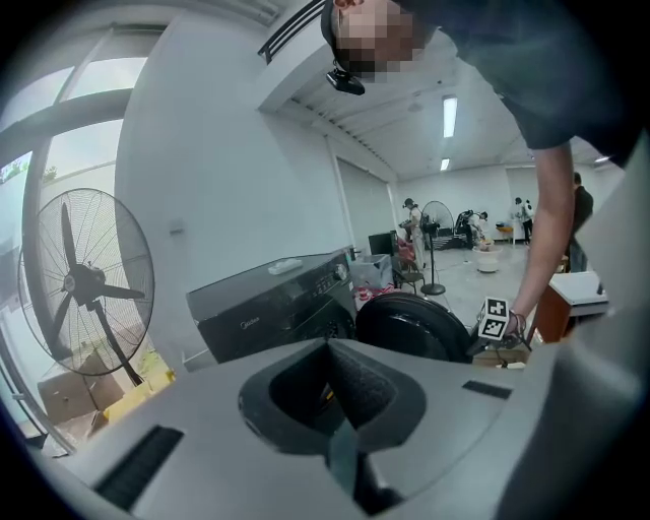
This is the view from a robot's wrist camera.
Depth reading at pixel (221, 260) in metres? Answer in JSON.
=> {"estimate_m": 0.99}
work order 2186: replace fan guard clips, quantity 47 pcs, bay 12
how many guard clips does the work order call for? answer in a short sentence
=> it calls for 47 pcs.
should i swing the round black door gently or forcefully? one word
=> gently
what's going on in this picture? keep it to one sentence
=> a person in a dark shirt leans over beside a dark front-loading washing machine in a big white room with fans and a few people in the background.
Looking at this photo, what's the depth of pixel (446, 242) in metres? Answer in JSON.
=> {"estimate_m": 4.47}
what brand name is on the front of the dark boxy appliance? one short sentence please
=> it says midea.
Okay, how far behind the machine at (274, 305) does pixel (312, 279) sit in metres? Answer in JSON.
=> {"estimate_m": 0.12}
